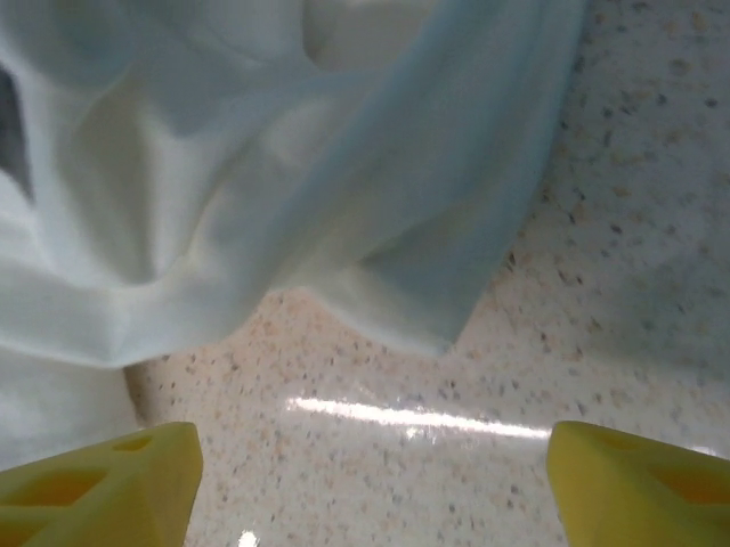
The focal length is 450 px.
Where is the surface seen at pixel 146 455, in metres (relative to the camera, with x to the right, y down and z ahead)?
(-0.037, 0.030, 0.074)

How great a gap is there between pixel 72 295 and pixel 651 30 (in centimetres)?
15.6

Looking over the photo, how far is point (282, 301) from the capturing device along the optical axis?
138mm

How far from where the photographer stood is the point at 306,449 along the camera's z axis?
149 millimetres

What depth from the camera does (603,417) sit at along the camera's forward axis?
0.11 metres

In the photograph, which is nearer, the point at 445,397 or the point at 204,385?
the point at 445,397

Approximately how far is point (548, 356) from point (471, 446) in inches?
1.38

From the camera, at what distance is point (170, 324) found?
117 millimetres

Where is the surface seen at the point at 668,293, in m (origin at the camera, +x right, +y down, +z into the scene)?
(0.068, 0.003, 0.099)

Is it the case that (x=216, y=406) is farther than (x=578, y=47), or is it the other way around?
(x=216, y=406)

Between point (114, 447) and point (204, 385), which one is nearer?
point (114, 447)

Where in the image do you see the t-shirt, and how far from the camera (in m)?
[284,171], 0.106 m

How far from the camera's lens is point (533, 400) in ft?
0.38

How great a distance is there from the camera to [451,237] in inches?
4.35

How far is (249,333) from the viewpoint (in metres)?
0.14

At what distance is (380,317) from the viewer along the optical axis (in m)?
0.12

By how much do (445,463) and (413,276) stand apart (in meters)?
0.06

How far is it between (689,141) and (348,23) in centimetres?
8.2
